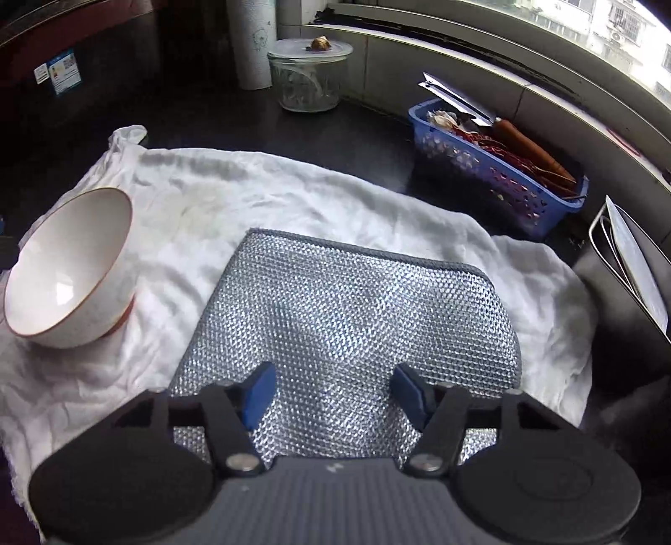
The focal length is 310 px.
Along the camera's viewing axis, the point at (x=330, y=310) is one hundred seventy-eight millimetres out.
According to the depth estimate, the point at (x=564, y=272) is one hundred seventy-three millimetres from the camera.
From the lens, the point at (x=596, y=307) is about one hundred fifty-nine millimetres away.
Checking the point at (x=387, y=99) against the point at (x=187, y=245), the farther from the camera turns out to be the point at (x=387, y=99).
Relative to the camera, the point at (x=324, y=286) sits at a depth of one hundred eighty-seven millimetres.
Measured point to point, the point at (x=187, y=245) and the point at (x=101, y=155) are two hundred sixty-five millimetres apart.
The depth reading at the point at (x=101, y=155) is two hundred ninety-seven millimetres.
